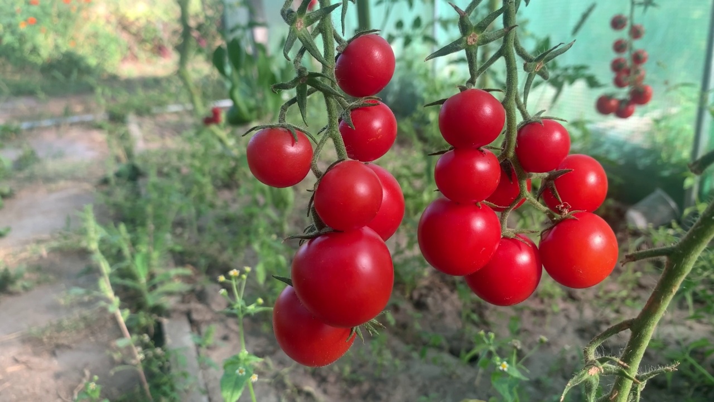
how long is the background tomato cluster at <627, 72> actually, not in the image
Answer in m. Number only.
0.130
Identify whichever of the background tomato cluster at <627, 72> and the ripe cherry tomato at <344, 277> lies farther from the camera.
background tomato cluster
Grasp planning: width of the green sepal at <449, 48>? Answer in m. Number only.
0.003
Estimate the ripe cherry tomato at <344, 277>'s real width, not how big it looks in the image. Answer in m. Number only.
0.034
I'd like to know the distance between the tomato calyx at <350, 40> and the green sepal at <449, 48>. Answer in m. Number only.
0.039
